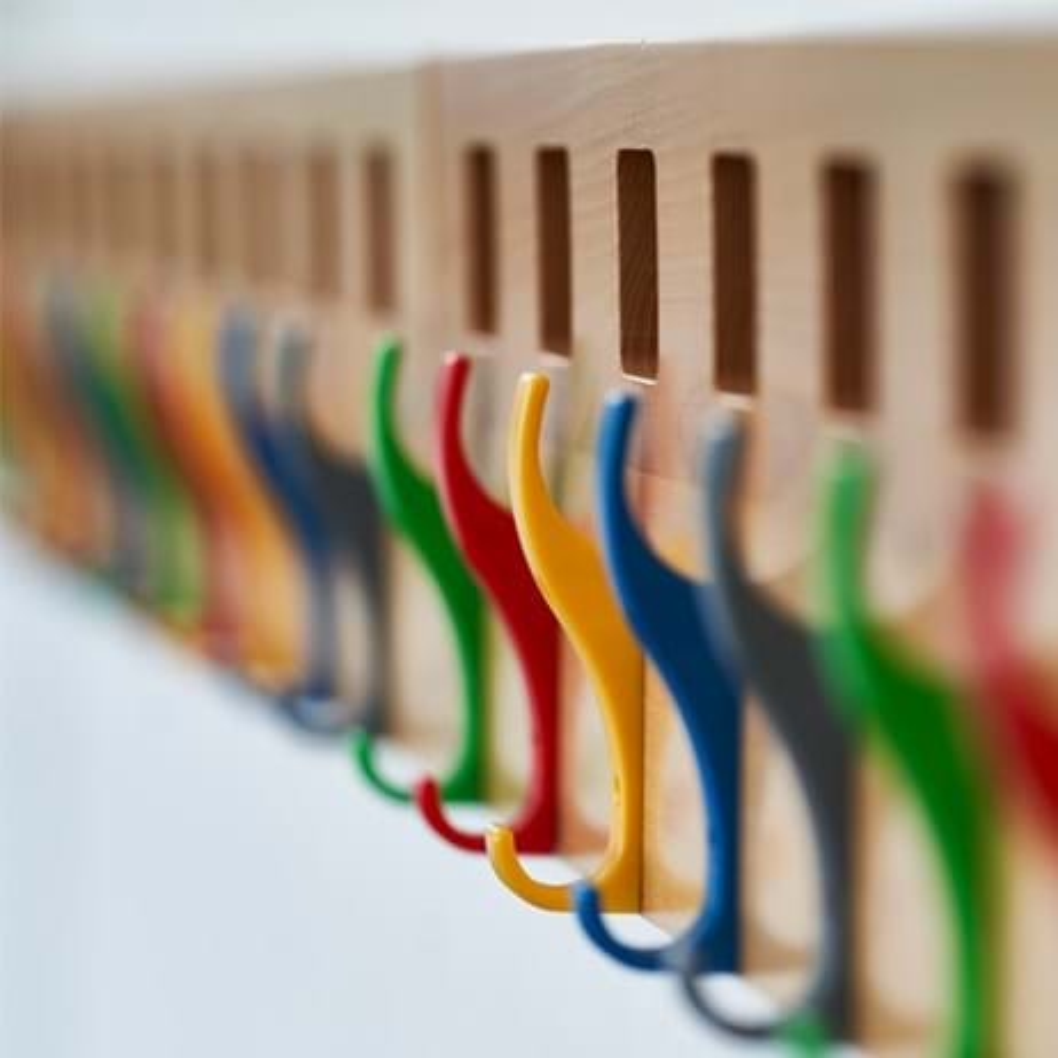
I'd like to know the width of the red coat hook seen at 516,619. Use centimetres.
Approx. 1.4cm

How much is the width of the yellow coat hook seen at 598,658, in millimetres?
Approx. 14mm

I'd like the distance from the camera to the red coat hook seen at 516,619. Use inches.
Approx. 42.7in

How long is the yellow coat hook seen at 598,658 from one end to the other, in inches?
Approx. 5.4in

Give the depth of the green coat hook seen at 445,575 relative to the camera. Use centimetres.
Approx. 114.8cm

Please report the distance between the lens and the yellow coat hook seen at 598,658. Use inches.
Approx. 40.3in

